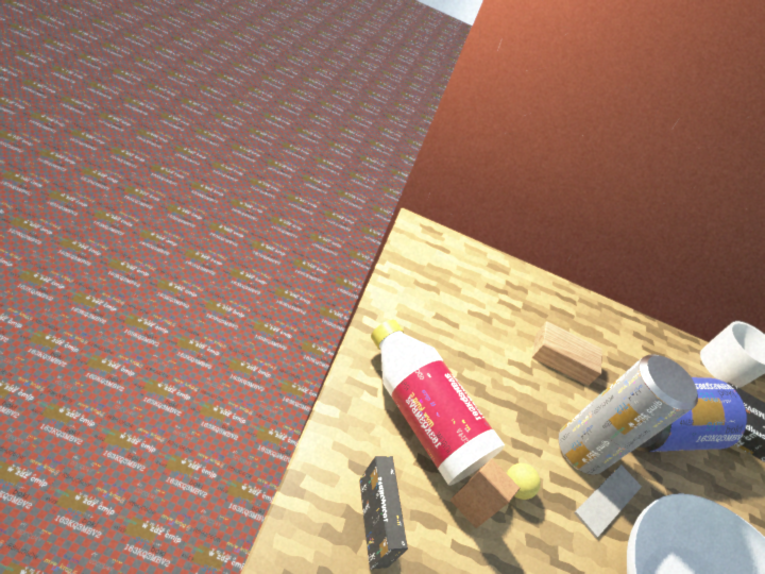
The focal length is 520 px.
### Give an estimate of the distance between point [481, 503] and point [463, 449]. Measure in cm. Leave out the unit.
4

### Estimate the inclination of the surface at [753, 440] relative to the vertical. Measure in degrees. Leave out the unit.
1

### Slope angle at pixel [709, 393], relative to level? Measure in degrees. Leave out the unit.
3

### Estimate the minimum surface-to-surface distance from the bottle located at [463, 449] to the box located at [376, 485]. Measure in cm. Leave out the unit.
4

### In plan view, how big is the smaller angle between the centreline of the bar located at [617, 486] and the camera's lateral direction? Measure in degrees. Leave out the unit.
38

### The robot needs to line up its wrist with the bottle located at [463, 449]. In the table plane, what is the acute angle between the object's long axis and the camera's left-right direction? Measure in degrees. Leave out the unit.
57

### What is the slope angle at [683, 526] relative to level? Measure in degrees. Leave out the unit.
36

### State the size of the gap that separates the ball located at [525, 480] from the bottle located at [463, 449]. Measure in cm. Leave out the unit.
2

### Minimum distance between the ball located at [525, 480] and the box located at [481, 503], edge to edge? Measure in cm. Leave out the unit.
3

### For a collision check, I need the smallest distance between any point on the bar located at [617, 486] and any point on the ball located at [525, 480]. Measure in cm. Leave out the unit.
4

